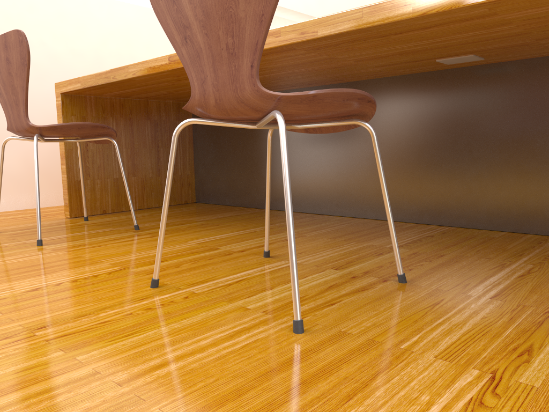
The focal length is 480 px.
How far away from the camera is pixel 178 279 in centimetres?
110

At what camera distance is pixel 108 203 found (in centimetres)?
230

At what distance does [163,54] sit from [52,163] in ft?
3.40

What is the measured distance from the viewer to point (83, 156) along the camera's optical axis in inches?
86.4

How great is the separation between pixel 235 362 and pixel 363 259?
2.16ft

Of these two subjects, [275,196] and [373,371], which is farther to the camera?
[275,196]

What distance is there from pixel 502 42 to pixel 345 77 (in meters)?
0.66

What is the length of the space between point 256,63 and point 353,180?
4.01 feet

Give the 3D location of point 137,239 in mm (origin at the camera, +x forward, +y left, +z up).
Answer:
(1616, 466, -114)

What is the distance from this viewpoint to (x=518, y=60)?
1.52 metres

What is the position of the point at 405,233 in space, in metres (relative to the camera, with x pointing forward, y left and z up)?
(1.61, -0.44, -0.09)

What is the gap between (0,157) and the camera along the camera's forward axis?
1.77 metres

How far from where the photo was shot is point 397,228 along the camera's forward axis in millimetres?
1708

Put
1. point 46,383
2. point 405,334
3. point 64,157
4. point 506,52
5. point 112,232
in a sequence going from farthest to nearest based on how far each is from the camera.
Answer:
point 64,157, point 112,232, point 506,52, point 405,334, point 46,383

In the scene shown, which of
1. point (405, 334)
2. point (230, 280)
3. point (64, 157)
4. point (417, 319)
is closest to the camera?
point (405, 334)

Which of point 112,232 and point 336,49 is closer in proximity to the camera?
point 336,49

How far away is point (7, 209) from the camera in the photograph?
2504 mm

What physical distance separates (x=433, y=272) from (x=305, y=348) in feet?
1.71

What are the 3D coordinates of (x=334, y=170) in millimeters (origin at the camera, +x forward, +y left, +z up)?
(2037, -256, 150)

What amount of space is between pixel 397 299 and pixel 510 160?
2.95 ft

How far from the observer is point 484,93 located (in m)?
1.59

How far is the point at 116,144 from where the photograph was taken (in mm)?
1781

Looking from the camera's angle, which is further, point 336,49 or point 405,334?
point 336,49
